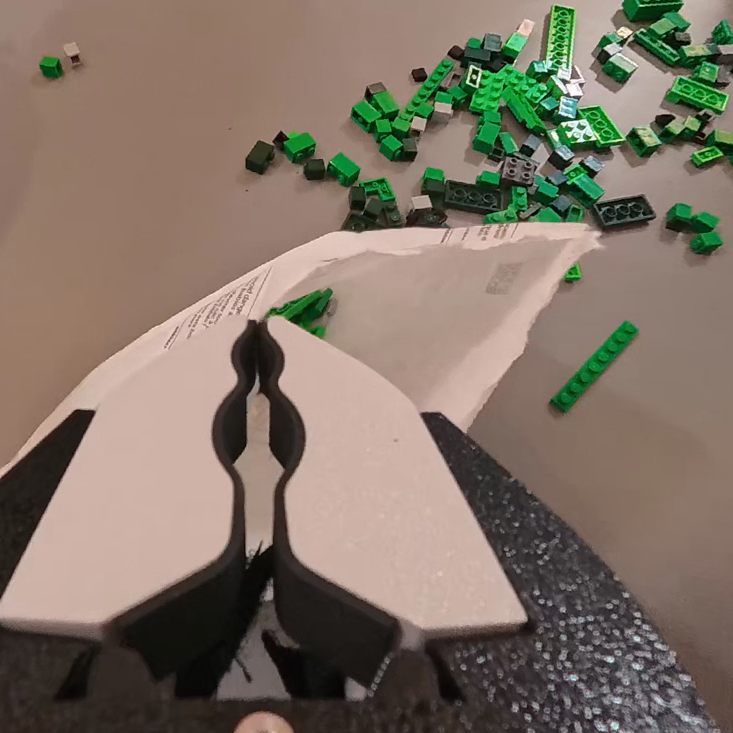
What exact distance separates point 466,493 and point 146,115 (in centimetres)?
31.6

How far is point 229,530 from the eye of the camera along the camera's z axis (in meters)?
0.07

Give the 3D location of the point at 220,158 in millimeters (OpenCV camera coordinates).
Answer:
(-86, -120, 309)

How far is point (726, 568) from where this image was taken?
276 mm

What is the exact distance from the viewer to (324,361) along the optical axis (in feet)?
0.36

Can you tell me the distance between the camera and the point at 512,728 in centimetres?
5.5

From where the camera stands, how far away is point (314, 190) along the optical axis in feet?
1.03

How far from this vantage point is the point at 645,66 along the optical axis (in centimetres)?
40.3

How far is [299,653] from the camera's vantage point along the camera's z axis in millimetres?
221

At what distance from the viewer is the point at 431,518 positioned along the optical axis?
0.08 m

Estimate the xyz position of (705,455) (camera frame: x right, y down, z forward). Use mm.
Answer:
(151, 41, 296)

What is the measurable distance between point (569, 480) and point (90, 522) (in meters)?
0.24

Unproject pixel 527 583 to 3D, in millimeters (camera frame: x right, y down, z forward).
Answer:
(18, 26, 74)

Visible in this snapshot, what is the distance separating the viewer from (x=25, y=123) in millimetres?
290
